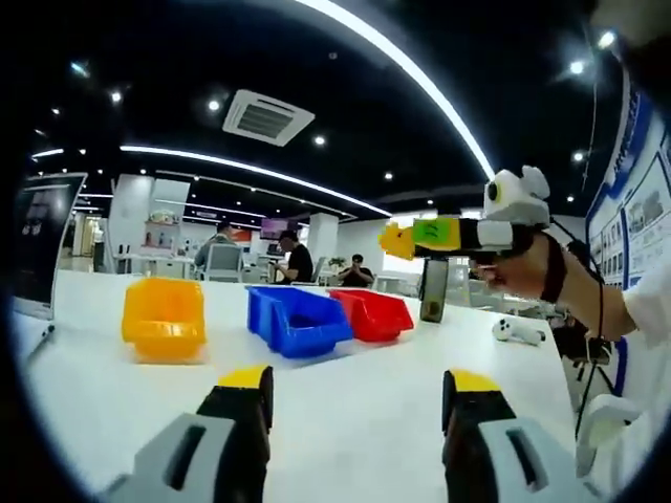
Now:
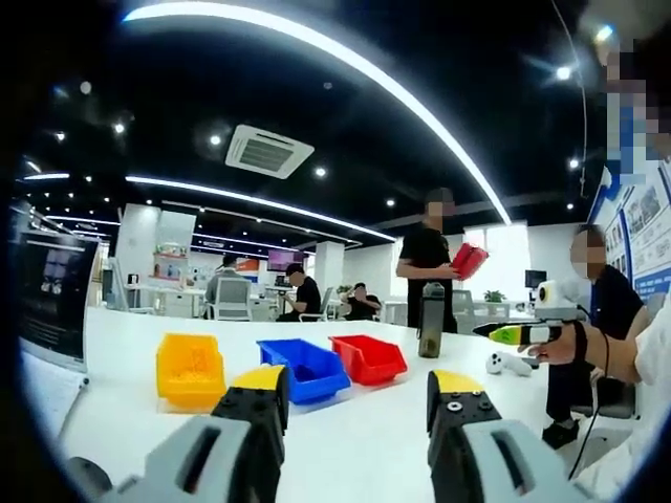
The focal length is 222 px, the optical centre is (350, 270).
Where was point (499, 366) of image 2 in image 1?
[507, 332]
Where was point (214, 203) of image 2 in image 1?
[209, 172]
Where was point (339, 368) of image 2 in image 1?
[339, 315]
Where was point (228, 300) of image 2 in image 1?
[218, 266]
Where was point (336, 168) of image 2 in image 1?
[336, 137]
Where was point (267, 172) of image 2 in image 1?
[265, 139]
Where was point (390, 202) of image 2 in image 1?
[389, 176]
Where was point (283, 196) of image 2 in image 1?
[280, 165]
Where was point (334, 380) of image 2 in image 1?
[334, 330]
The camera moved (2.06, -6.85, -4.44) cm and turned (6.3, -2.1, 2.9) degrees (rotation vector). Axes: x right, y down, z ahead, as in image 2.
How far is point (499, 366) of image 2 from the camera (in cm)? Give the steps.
In image 1: (507, 332)
Lens distortion: too large to triangulate
Depth by eye: about 42.8 cm
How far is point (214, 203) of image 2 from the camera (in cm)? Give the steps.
In image 1: (209, 172)
Lens distortion: too large to triangulate
Depth by eye: about 408.1 cm
